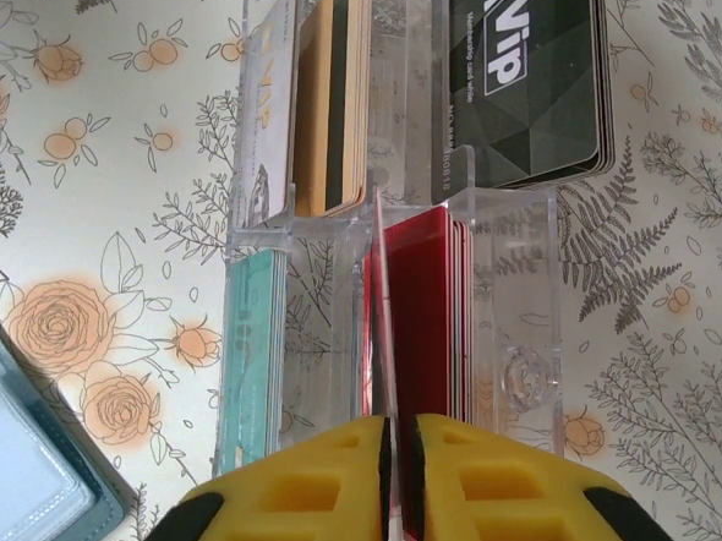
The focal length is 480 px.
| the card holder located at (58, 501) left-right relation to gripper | left |
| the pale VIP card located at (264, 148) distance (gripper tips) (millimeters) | 120 |
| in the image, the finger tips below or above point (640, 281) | below |
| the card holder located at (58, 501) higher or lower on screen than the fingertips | lower |
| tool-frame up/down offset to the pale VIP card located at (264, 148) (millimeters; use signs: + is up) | 33 |
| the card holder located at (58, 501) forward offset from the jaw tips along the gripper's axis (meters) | 0.052 |
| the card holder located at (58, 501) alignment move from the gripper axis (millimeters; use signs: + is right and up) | [-125, -85] |
